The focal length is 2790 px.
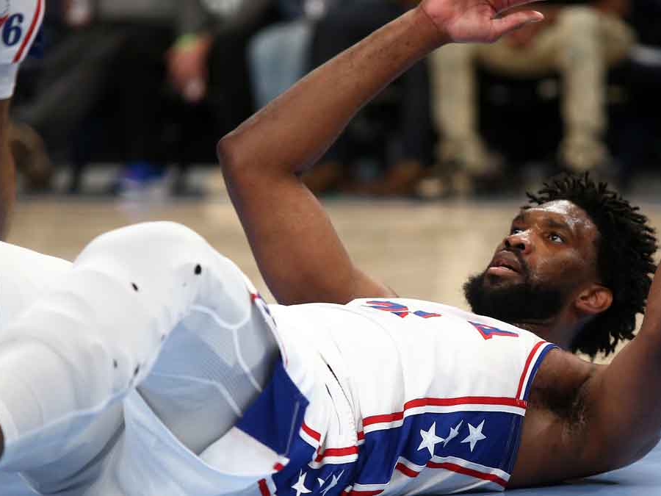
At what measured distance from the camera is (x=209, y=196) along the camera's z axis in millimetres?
19082

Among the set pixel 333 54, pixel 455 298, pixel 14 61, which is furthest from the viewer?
pixel 333 54

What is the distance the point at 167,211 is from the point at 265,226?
1144cm

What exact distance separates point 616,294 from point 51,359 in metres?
1.70

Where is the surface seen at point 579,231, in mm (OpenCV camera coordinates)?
(405, -26, 4522)

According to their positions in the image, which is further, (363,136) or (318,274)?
(363,136)

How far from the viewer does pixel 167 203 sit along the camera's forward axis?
17.4m

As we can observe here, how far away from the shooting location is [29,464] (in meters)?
3.43

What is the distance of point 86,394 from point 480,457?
1.02 metres

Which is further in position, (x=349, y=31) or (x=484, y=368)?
(x=349, y=31)

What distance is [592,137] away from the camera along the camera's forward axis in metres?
15.6

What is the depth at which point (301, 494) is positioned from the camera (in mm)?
3651

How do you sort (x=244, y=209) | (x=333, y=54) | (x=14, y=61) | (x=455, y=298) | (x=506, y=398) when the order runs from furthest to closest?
(x=333, y=54)
(x=455, y=298)
(x=14, y=61)
(x=244, y=209)
(x=506, y=398)

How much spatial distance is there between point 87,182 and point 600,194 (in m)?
18.0

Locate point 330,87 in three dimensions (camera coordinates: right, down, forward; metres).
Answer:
(0.00, -0.27, 4.68)

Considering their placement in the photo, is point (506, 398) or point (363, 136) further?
point (363, 136)

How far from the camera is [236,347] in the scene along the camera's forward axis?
347 centimetres

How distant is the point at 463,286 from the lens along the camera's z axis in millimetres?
4780

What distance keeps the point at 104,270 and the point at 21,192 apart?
15645 mm

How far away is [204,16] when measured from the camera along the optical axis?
1832cm

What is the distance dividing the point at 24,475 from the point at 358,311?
659 mm

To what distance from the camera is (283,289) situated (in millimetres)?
4621

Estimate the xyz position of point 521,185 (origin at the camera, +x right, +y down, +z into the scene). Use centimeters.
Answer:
(123, -40, 1793)
